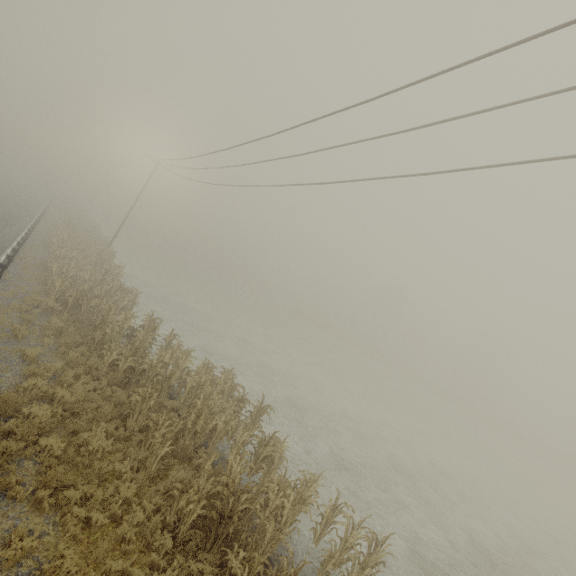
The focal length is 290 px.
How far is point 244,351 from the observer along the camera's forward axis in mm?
24768

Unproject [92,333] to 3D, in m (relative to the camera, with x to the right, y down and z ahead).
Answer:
(-9.20, 2.19, 13.66)

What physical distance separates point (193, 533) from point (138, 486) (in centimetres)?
228

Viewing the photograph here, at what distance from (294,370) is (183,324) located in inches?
424

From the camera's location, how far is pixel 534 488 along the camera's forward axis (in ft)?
91.0

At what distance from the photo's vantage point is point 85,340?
13224 mm

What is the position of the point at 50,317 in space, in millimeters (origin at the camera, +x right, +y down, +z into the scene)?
(-11095, 1406, 13527)

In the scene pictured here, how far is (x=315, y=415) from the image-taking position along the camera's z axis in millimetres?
19063

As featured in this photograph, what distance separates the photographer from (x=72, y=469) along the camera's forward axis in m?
7.50

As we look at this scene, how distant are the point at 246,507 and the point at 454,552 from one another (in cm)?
1051

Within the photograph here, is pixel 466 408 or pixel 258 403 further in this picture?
pixel 466 408

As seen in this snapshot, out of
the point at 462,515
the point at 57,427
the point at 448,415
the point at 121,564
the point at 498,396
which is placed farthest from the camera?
the point at 498,396

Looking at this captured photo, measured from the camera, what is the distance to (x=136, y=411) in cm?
959

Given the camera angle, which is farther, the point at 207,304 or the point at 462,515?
the point at 207,304

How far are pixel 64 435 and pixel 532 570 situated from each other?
68.4 ft

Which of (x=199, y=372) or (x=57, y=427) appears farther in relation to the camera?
(x=199, y=372)

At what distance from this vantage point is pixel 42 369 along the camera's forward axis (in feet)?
32.2

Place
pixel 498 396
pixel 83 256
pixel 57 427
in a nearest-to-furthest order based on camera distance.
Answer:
pixel 57 427, pixel 83 256, pixel 498 396
